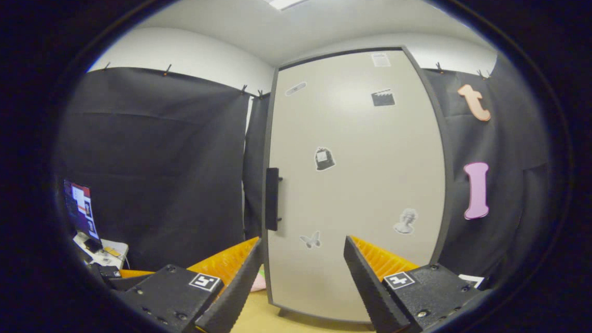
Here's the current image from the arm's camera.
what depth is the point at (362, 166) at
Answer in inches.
11 inches
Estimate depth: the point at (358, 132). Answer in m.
0.28 metres
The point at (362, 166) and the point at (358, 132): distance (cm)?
7 centimetres
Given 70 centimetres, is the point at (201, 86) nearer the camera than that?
No
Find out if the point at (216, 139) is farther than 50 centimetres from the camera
Yes
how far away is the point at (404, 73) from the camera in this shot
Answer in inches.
9 inches
